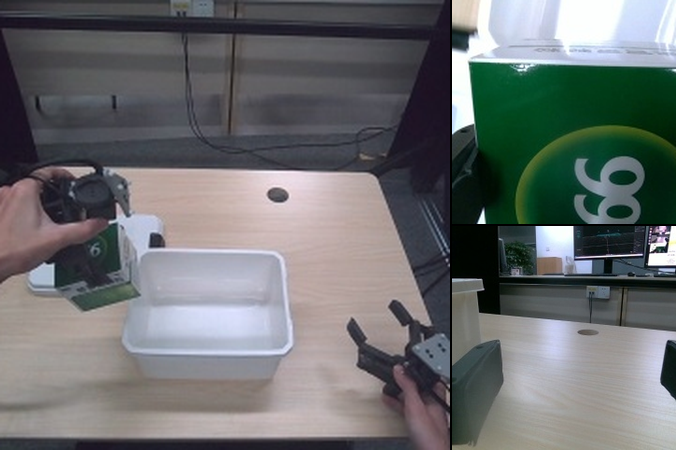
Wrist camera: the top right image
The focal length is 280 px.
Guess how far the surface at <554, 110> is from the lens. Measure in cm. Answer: 7.4 cm
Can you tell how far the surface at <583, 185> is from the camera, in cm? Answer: 7.9 cm
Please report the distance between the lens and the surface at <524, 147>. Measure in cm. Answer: 7.8 cm
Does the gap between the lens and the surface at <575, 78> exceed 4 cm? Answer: Yes
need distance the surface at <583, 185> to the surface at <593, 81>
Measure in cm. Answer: 2.9 cm
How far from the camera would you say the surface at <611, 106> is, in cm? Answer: 7.3 cm
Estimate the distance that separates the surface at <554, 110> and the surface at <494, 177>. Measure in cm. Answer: 2.7 cm
